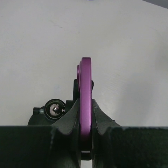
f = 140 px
distance from camera to the phone near 85,80?
Answer: 4.1 inches.
distance from camera to the surface at 50,62?
Answer: 16.1 inches.
distance from camera to the surface at 51,149?
Answer: 1.4 inches.
distance from camera to the surface at 73,154?
Answer: 2.4 inches.
distance from camera to the surface at 127,82?
Answer: 15.2 inches.
distance from camera to the surface at 67,60?
Answer: 16.3 inches.
please estimate depth for the surface at 162,119
Answer: 13.5 inches.
